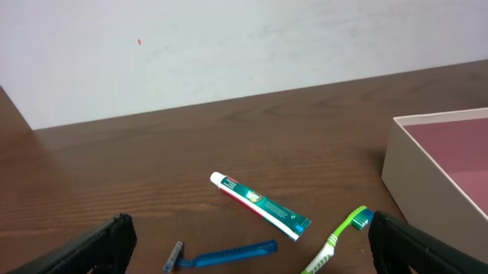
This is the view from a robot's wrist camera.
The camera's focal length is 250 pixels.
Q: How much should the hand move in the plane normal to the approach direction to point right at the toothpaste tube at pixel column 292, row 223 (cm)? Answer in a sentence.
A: The sideways and vertical offset from the gripper's axis to the toothpaste tube at pixel column 292, row 223 is 5.2 cm to the right and 13.4 cm down.
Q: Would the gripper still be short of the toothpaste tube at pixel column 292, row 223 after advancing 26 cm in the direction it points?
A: no
